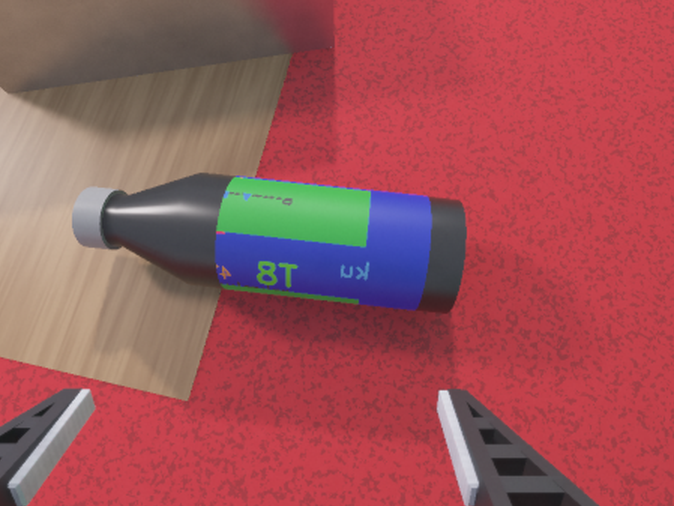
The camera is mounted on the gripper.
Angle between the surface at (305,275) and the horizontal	50°
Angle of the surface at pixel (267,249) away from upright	62°
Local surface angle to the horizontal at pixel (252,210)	5°
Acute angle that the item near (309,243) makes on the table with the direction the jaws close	6°
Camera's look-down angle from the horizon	75°
